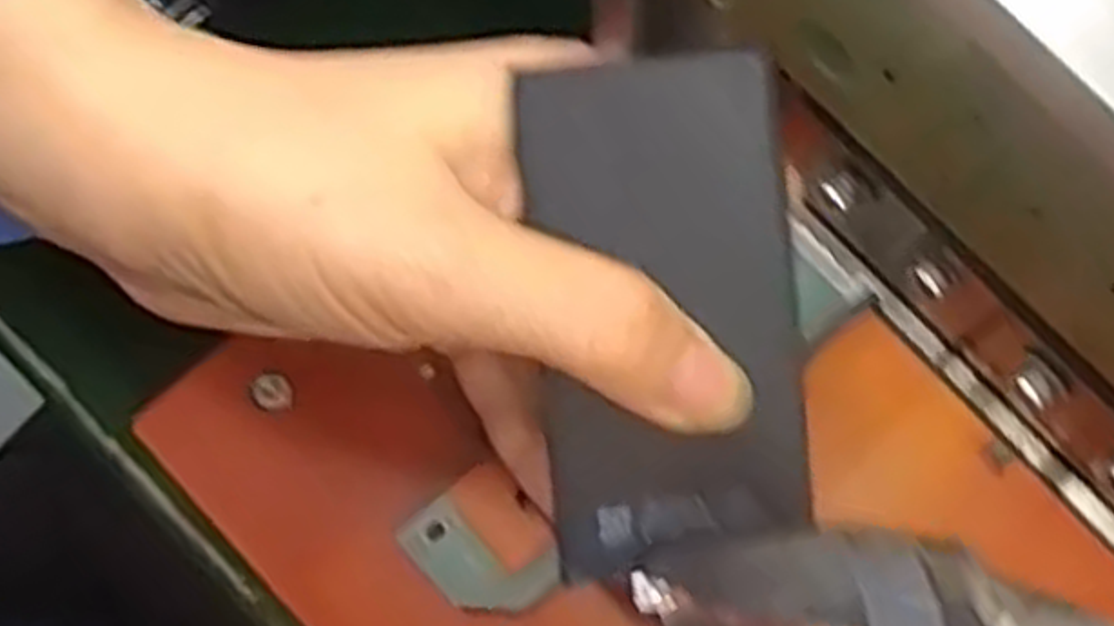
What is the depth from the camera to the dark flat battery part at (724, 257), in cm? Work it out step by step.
Edges: (638, 56), (688, 543)
Actual size across the view ≈ 8.1 cm
Apparent size = √((688 − 638)² + (543 − 56)²) = 490 px
Focal length ≈ 1300 px
Distance = focal length × actual size / apparent size = 1300 × 8.1 / 490 = 21.5 cm
